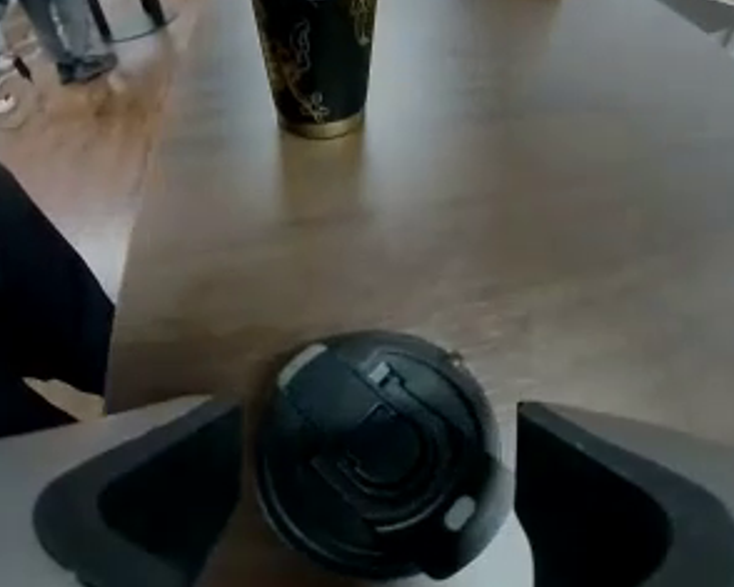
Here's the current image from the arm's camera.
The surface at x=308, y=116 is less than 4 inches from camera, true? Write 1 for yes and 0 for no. 0
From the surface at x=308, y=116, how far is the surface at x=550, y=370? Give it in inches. approximately 7.8 inches
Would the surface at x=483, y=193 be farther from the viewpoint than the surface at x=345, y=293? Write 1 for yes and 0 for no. 1
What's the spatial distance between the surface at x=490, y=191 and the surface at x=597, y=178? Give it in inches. approximately 3.3 inches
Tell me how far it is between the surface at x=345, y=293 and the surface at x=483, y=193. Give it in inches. approximately 4.1 inches
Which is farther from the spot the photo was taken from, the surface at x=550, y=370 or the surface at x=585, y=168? the surface at x=585, y=168
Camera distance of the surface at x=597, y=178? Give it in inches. approximately 8.6 inches
